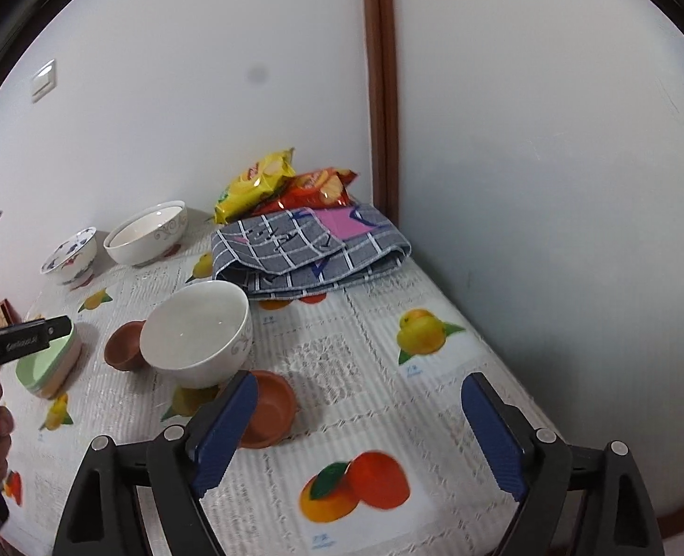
(1) Estimate how far from the lens the point at (422, 304) is.
Solution: 327 millimetres
(2) Kindly provide the distance between the point at (195, 248) and the point at (277, 298).
Solution: 266 millimetres
(3) Need the closer of the point at (195, 248) and the point at (277, 298) to the camera.
Solution: the point at (277, 298)
(4) Where along the depth axis is the point at (274, 438), counting from the camera?
Solution: 185 millimetres
(5) Roughly how far is the point at (422, 304) from the point at (557, 331) in the actual scene?
Solution: 189 millimetres
(6) If you measured straight from the point at (538, 309) to the point at (479, 143) with a ruler, what would you get?
Solution: 253 millimetres
